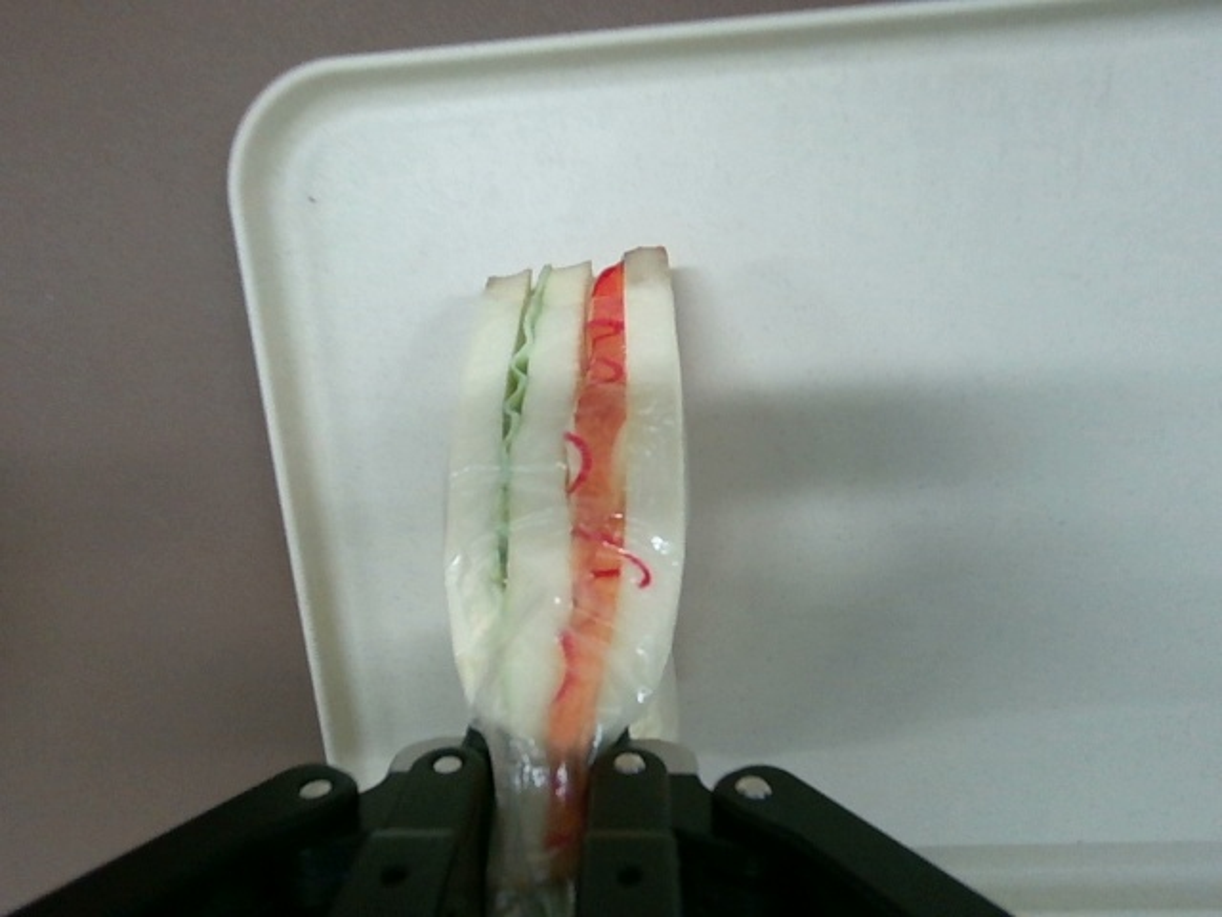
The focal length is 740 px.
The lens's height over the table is 0.217 m.
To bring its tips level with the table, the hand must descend 0.070 m.
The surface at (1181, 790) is 0.000 m above the table.
